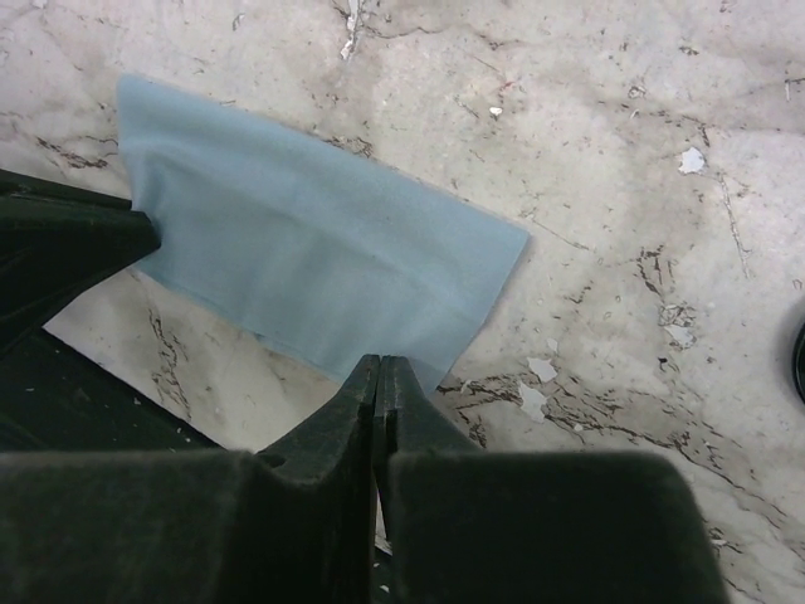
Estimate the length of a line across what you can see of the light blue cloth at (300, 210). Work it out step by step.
Actual span ≈ 6.6 cm
Edges: (246, 328), (330, 145)
Apparent span = √((330 − 246)² + (328 − 145)²) = 201 px
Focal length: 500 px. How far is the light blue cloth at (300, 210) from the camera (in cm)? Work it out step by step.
Depth = focal length × actual span / apparent span = 500 × 6.6 / 201 = 16.4 cm
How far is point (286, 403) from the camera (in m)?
0.169
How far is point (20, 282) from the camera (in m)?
0.136
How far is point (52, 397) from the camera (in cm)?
19.6
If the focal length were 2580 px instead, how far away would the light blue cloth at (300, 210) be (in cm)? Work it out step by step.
Depth = focal length × actual span / apparent span = 2580 × 6.6 / 201 = 84.7 cm
